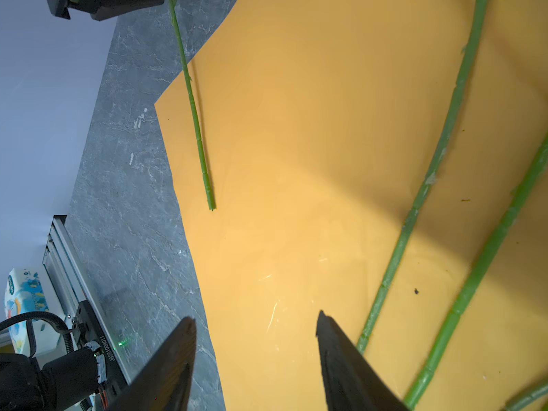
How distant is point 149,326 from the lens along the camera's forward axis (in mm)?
290

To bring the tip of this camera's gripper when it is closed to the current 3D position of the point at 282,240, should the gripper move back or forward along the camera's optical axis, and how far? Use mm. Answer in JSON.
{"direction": "forward", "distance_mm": 101}

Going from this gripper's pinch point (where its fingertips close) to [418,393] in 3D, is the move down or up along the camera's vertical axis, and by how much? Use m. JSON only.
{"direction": "down", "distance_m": 0.057}

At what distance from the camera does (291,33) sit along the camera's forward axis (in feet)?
0.635

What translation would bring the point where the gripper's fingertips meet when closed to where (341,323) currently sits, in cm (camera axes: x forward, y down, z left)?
(7.7, 3.1, -5.7)

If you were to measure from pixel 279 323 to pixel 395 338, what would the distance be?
0.084 metres

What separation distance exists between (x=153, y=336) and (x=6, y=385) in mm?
153

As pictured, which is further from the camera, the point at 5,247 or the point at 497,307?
the point at 5,247

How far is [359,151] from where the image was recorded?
0.548 feet

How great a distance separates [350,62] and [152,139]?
252 millimetres

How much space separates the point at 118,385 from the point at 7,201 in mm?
397

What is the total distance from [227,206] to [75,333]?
390 millimetres

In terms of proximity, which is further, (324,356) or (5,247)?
(5,247)

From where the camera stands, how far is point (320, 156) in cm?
18.0

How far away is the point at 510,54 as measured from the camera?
0.130 meters

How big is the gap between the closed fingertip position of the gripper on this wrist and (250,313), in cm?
12.6

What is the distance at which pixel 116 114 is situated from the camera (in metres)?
0.345

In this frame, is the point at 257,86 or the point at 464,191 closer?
the point at 464,191

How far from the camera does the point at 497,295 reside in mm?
134

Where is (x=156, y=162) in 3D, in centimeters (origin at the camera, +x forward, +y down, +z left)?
(28.8, -5.3, 15.3)

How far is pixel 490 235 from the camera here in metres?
0.135

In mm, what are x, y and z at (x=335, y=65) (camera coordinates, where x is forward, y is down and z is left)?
(175, -99, -45)

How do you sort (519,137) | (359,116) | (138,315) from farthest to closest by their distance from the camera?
(138,315) > (359,116) > (519,137)

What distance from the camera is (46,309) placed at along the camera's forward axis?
399 millimetres

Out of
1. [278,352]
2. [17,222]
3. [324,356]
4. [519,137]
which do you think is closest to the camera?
[324,356]

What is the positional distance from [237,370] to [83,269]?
0.368 metres

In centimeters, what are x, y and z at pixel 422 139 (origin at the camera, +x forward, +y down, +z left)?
(14.9, -3.8, -9.0)
